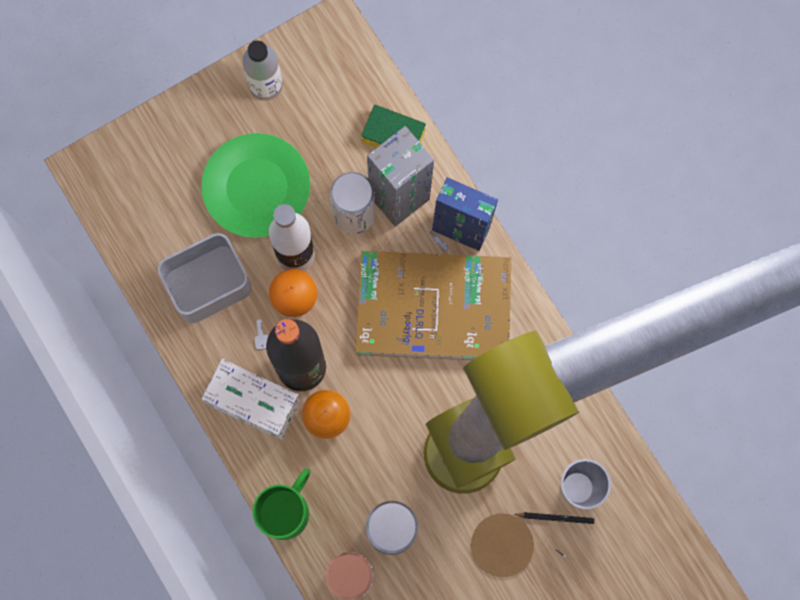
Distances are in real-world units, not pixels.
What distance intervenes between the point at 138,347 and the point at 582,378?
1.510 metres

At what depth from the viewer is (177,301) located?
2.015 m

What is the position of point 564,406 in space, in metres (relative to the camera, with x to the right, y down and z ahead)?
(0.173, 0.112, 1.368)

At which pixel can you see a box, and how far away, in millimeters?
(251, 399), 1915 millimeters

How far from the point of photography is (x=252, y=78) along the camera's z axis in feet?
6.577

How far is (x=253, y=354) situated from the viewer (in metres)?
2.002

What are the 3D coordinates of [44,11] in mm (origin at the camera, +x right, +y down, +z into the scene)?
(-786, -638, 2872)

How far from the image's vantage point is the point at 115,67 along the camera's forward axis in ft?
9.337

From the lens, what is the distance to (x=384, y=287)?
199.8 centimetres

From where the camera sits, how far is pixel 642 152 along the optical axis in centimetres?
281.7

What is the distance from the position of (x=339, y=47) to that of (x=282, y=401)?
1.960ft

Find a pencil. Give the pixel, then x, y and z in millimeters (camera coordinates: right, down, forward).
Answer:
(556,517), at (234, 326, 1946)

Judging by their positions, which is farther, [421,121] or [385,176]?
[421,121]

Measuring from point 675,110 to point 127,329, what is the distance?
1.271 meters

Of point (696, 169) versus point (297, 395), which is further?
point (696, 169)

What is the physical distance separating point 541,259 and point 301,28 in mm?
872

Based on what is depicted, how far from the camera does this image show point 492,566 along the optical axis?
76.15 inches

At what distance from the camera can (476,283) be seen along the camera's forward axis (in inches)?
78.76
